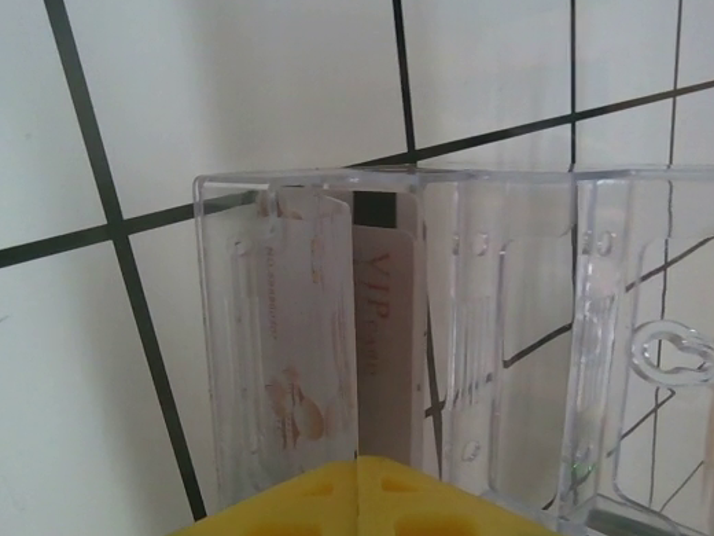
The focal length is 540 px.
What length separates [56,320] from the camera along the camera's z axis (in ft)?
0.410

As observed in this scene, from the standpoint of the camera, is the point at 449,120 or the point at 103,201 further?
the point at 449,120

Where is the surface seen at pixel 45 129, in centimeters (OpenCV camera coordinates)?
(-6.9, -3.0, 11.8)

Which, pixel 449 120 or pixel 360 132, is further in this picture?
pixel 449 120

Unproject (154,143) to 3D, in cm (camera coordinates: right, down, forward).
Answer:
(-5.0, -3.1, 13.3)

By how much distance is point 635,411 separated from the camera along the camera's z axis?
33.8 cm

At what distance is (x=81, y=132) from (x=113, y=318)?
4.5 cm

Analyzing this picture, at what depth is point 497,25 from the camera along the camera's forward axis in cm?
20.3

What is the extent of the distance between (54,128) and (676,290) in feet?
1.168

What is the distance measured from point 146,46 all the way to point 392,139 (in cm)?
8.1

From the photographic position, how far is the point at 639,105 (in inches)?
10.91

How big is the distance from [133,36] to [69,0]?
0.047 ft

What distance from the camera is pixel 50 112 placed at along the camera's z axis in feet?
0.388

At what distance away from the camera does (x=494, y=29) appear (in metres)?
0.203

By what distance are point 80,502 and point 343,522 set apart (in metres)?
0.101

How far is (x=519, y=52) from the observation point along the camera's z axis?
0.214 meters

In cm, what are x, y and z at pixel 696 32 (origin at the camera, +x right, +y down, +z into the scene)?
(18.5, -12.8, 30.2)

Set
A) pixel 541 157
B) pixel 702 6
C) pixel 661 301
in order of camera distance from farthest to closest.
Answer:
pixel 661 301 → pixel 702 6 → pixel 541 157

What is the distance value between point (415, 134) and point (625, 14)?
0.473 feet

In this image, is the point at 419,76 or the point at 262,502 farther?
the point at 419,76

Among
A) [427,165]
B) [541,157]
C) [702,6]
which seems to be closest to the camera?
[427,165]

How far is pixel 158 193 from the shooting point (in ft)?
0.445

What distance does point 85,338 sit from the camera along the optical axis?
13.0 centimetres
